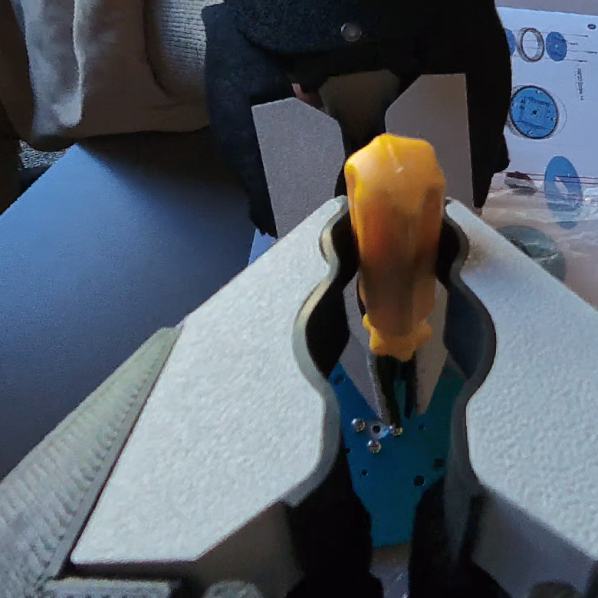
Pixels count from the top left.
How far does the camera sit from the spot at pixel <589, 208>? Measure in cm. It's 27.5 cm away.
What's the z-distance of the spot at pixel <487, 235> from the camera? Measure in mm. I'd estimate 113 mm.
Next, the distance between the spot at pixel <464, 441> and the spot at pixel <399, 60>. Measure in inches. Somewhere around 5.4 in.
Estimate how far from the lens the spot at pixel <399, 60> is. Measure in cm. Its depth is about 17.9 cm.
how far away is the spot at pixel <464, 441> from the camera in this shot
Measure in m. Somewhere near 0.075 m.
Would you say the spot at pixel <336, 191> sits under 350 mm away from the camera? yep
